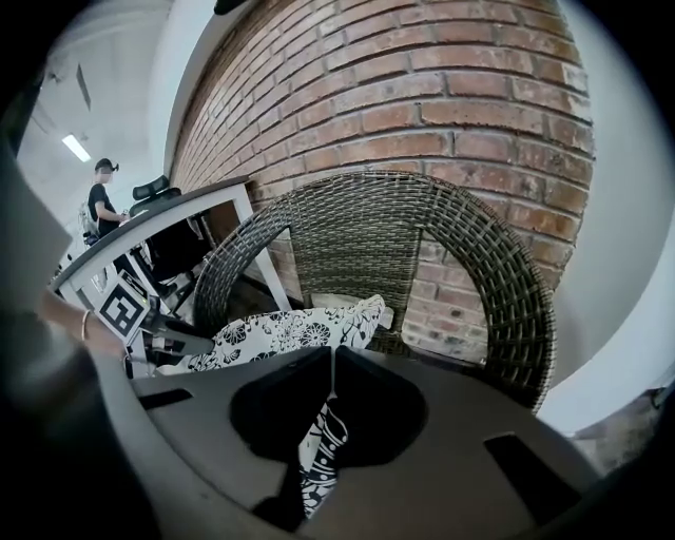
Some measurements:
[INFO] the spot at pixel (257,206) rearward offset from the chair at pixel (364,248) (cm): 32
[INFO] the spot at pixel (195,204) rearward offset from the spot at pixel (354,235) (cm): 10
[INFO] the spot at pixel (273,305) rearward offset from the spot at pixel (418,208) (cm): 76
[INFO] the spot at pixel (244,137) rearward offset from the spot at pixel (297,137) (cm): 10
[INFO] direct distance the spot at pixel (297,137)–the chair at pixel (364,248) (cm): 37
